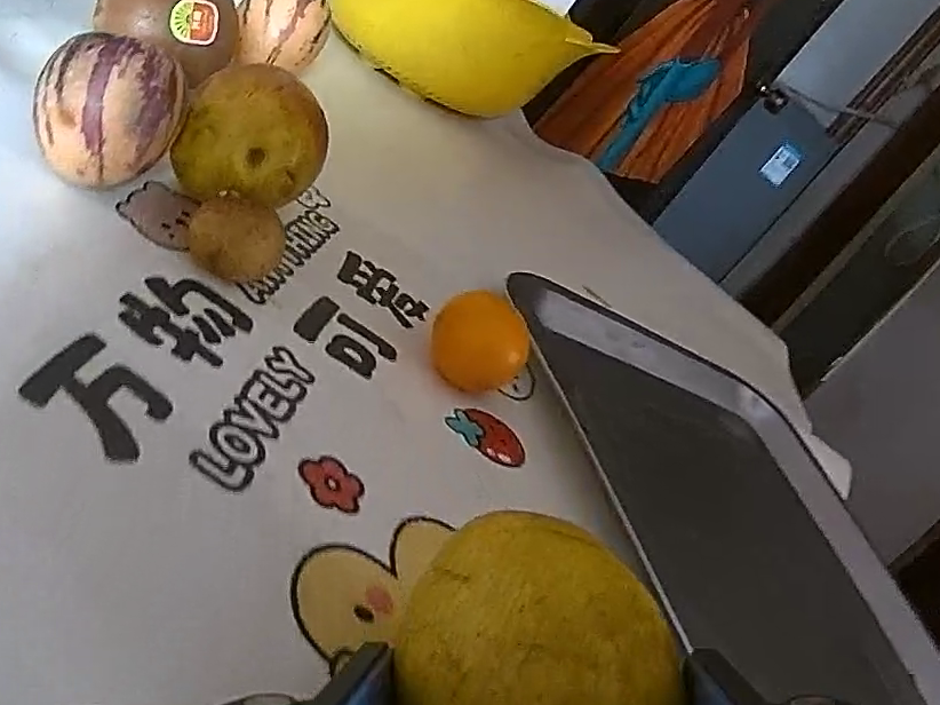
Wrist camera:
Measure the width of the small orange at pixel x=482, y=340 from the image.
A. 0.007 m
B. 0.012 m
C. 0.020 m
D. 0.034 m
D.

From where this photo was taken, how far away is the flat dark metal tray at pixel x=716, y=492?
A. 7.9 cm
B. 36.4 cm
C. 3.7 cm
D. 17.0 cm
B.

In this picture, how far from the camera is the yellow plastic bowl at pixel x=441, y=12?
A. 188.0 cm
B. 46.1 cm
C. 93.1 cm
B.

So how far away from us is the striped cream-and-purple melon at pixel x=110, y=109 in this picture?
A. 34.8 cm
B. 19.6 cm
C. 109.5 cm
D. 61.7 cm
B.

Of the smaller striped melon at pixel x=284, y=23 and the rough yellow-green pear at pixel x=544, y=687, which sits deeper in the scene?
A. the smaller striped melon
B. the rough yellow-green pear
A.

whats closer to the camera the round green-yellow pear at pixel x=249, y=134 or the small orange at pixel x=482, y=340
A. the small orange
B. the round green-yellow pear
B.

